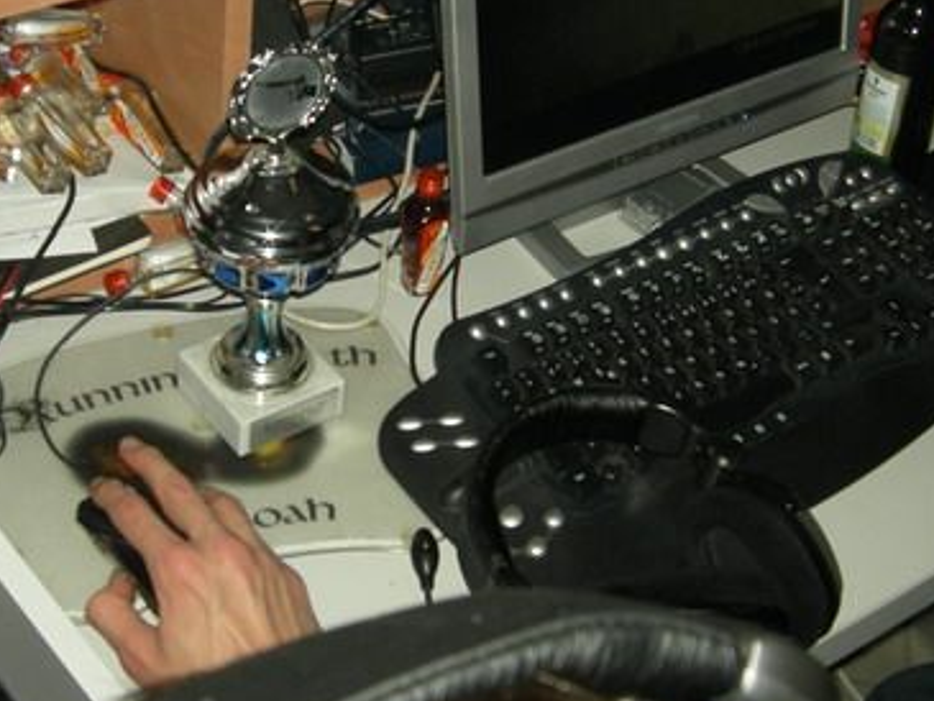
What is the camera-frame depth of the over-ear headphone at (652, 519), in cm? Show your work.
Opposite edges: (460, 500), (839, 570)
True size across the line of sight ~ 22.1 cm
Apparent size = sqrt((839 - 460)**2 + (570 - 500)**2) = 385 px
Focal length ~ 1700 px
Distance = focal length * true size / apparent size = 1700 * 22.1 / 385 = 97.6 cm
